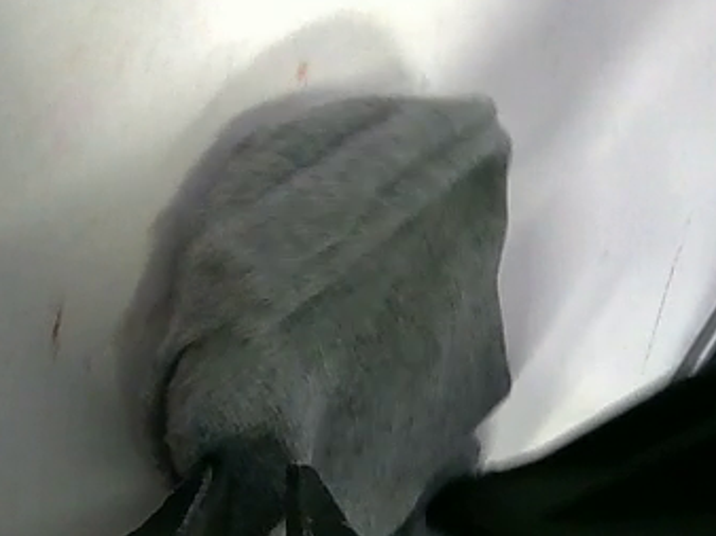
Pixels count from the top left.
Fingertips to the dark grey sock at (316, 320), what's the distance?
Approximately 0.031 m.
